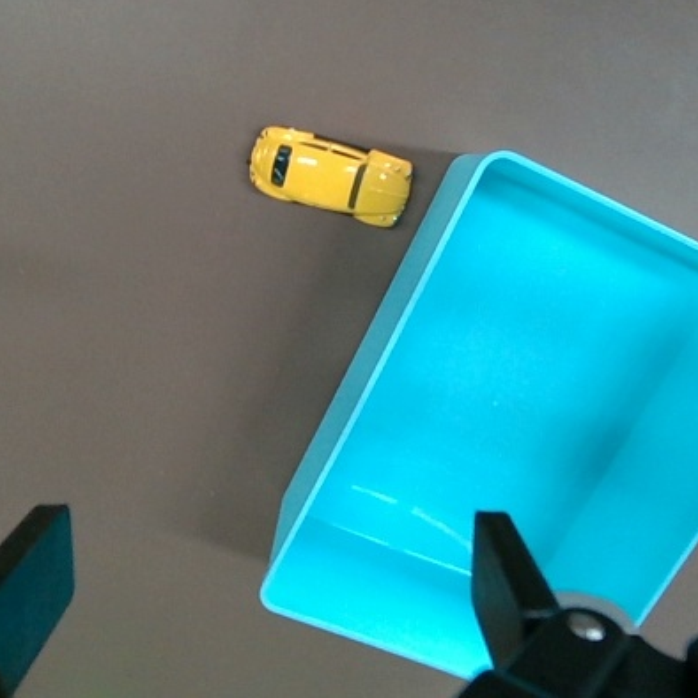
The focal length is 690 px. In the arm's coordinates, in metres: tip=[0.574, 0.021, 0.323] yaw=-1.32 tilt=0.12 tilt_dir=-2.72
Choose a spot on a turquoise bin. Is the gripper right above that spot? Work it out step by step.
Turquoise bin: at (569, 369)
Spot straight below the gripper: (293, 252)
Gap right in the picture ≈ 0.203 m
Gap up in the picture ≈ -0.091 m
Picture right, in the arm's axes = (cos(yaw), sin(yaw)) = (cos(-1.32), sin(-1.32)) = (0.248, -0.969)
Picture up, in the arm's axes = (-sin(yaw), cos(yaw)) = (0.969, 0.248)
Move = gap right × picture right + gap up × picture up = 0.203 × (0.248, -0.969) + (-0.091) × (0.969, 0.248) = (-0.038, -0.219) m
Target = tip + move = (0.574, 0.021) + (-0.038, -0.219) = (0.536, -0.198) m
Distance to move = √((-0.038)² + (-0.219)²) = 0.222 m
Lined up (within 0.02 m)? 0.222 ≥ 0.02, so no
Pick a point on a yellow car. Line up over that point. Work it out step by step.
Yellow car: at (296, 165)
Spot straight below the gripper: (293, 252)
Gap right in the picture ≈ 0.004 m
Gap up in the picture ≈ 0.063 m
Picture right, in the arm's axes = (cos(yaw), sin(yaw)) = (cos(-1.32), sin(-1.32)) = (0.248, -0.969)
Picture up, in the arm's axes = (-sin(yaw), cos(yaw)) = (0.969, 0.248)
Move = gap right × picture right + gap up × picture up = 0.004 × (0.248, -0.969) + 0.063 × (0.969, 0.248) = (0.062, 0.012) m
Target = tip + move = (0.574, 0.021) + (0.062, 0.012) = (0.636, 0.033) m
Distance to move = √(0.062² + 0.012²) = 0.063 m
Lined up already (within 0.02 m)? 0.063 ≥ 0.02, so no
